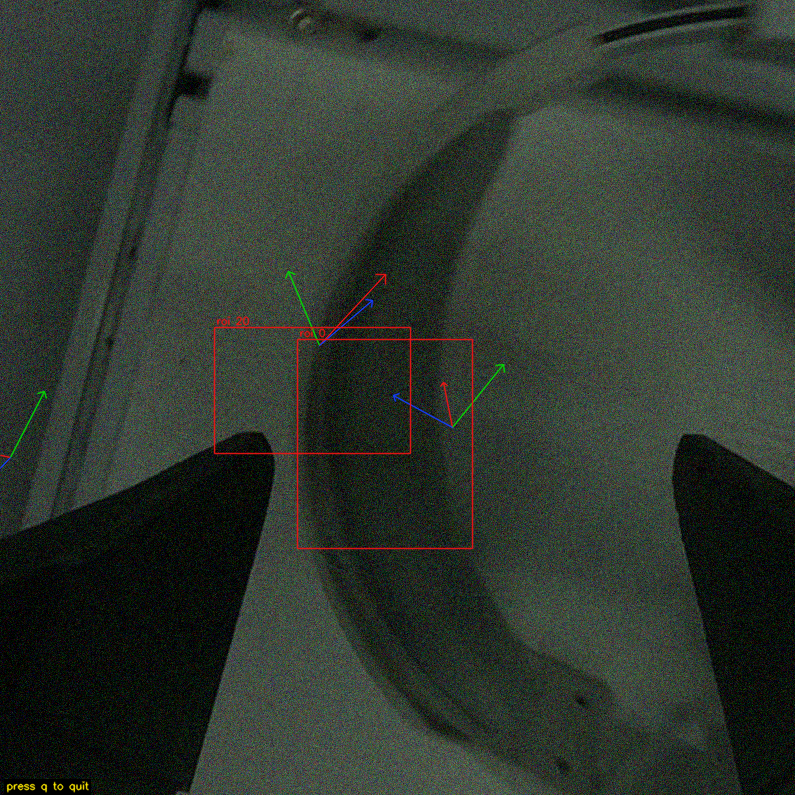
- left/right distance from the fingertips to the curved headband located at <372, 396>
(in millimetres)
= 28 left
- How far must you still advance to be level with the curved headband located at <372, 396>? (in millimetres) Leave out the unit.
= 37
